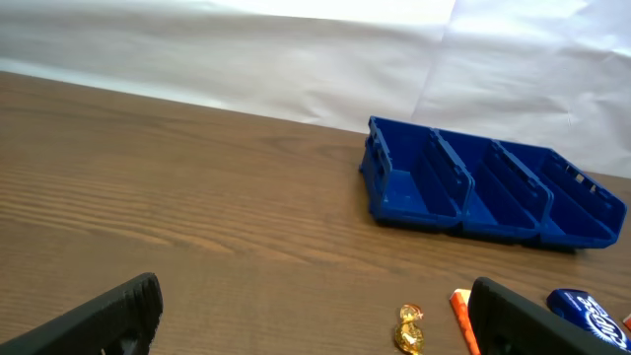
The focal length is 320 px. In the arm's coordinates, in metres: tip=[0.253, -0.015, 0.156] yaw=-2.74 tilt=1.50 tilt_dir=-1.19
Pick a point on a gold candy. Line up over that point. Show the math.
Gold candy: at (409, 328)
Where the gripper would land: below the picture
Error right in the picture ≈ 0.107 m
Error up in the picture ≈ 0.103 m
Picture right, in the arm's axes = (cos(yaw), sin(yaw)) = (cos(-2.74), sin(-2.74)) = (-0.920, -0.391)
Picture up, in the arm's axes = (-sin(yaw), cos(yaw)) = (0.391, -0.920)
Move = error right × picture right + error up × picture up = 0.107 × (-0.920, -0.391) + 0.103 × (0.391, -0.920) = (-0.058, -0.137) m
Target = tip + move = (0.253, -0.015) + (-0.058, -0.137) = (0.195, -0.152) m
Distance to move = √((-0.058)² + (-0.137)²) = 0.149 m
Lined up already (within 0.02 m)? 0.149 ≥ 0.02, so no
